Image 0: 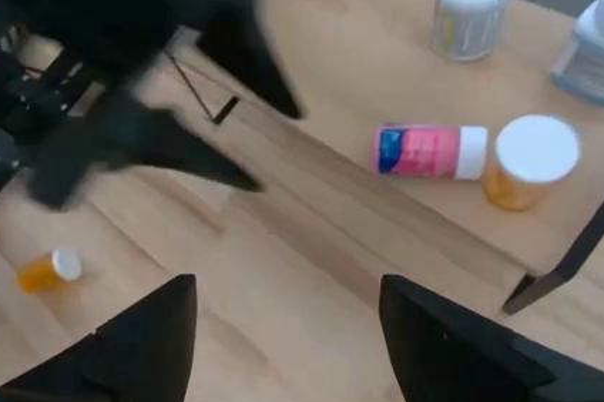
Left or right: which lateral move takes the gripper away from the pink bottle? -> Left
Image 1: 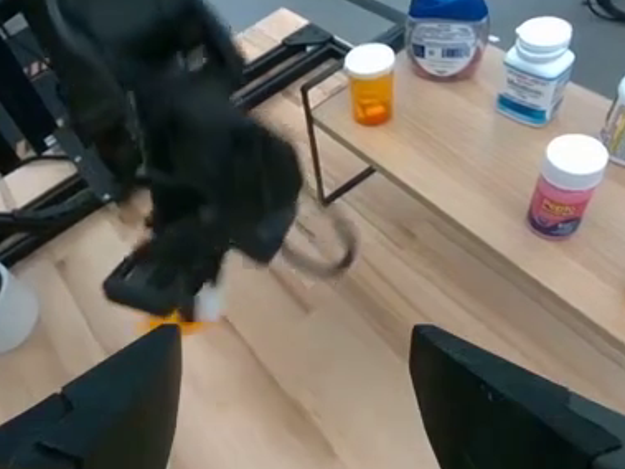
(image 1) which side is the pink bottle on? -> Right
